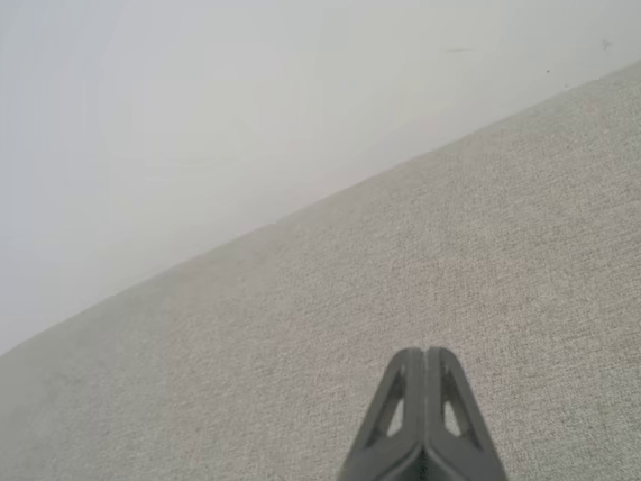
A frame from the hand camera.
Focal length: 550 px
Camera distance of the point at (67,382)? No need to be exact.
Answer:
19in.
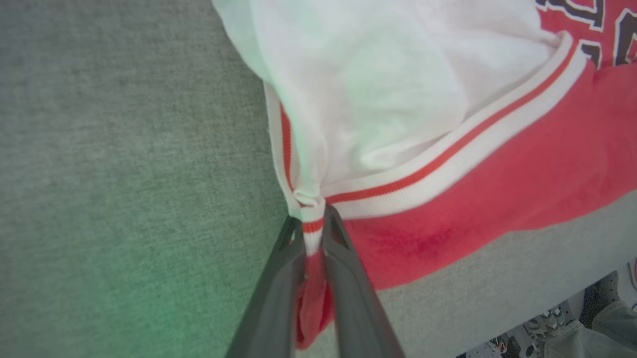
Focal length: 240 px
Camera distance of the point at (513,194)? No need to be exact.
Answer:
4in.
